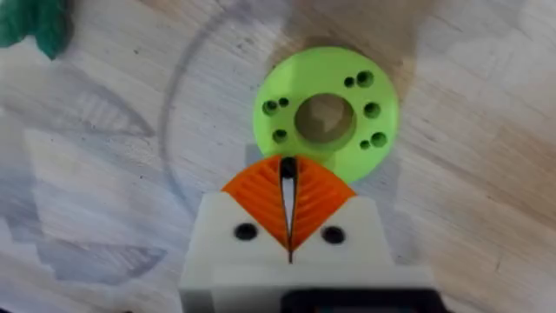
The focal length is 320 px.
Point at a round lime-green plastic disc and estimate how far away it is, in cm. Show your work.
Pixel: (323, 74)
Endpoints: (260, 87), (395, 131)
Apparent size = √((395 − 260)² + (131 − 87)²) = 142 px
Physical size ≈ 8.6 cm
Depth = focal length × physical size / apparent size = 320 × 8.6 / 142 = 19.4 cm
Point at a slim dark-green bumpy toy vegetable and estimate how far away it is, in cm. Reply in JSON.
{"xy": [36, 21], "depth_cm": 18.1}
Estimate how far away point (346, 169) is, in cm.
20.3
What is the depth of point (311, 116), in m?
0.207
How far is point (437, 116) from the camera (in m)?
0.207
